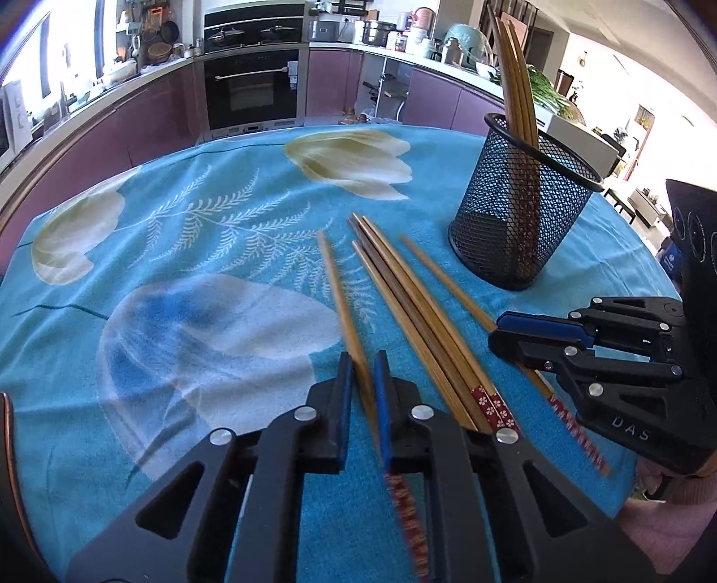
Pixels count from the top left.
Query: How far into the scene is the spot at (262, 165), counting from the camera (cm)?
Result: 21.8 cm
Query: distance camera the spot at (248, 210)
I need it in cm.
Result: 18.8 cm
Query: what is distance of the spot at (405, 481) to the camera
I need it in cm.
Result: 9.8 cm
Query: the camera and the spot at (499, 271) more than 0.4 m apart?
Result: no
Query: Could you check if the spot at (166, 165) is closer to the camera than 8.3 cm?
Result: no
